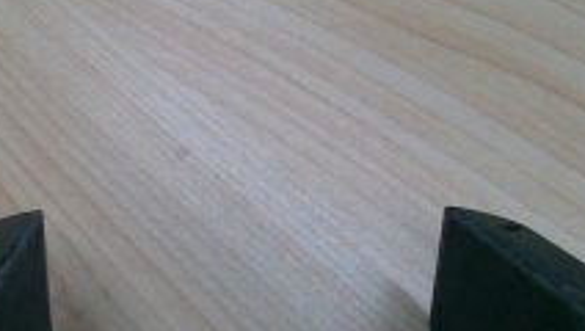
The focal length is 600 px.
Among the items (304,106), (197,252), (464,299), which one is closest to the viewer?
(464,299)

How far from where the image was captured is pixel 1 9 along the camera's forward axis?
13.8cm

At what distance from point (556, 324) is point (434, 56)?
0.288 feet

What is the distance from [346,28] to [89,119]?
65 millimetres

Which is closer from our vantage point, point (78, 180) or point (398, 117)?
point (78, 180)

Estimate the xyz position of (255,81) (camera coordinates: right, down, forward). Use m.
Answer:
(-0.009, -0.019, 0.136)

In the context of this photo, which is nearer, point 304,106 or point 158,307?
point 158,307

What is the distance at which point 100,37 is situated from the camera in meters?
0.137

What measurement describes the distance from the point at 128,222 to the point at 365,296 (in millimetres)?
46

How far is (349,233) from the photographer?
0.384ft

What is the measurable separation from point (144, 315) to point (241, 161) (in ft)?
0.124

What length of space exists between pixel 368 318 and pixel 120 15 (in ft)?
0.296

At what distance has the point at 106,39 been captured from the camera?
0.137m

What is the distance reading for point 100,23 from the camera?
14.0 cm

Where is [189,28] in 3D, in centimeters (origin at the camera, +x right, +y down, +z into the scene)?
(-2.5, -3.2, 14.3)

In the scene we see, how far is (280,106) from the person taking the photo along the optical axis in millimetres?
133

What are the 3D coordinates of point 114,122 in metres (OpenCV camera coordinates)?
(-0.038, -0.009, 0.124)

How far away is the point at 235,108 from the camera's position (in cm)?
13.1

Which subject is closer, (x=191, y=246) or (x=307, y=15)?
(x=191, y=246)

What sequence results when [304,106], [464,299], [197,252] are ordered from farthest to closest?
1. [304,106]
2. [197,252]
3. [464,299]

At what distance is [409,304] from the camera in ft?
0.363

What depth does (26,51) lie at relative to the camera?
13.2 centimetres

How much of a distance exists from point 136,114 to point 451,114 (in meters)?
0.068
